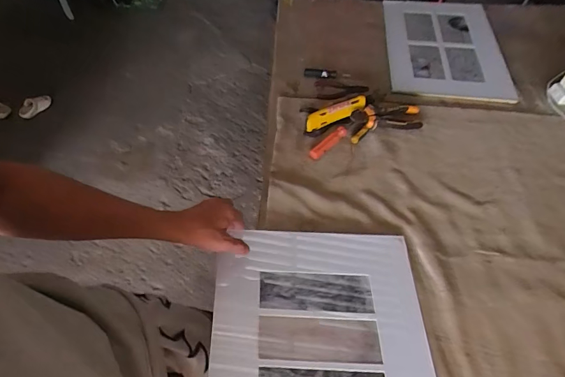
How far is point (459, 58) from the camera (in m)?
0.846
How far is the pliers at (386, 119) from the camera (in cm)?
70.1
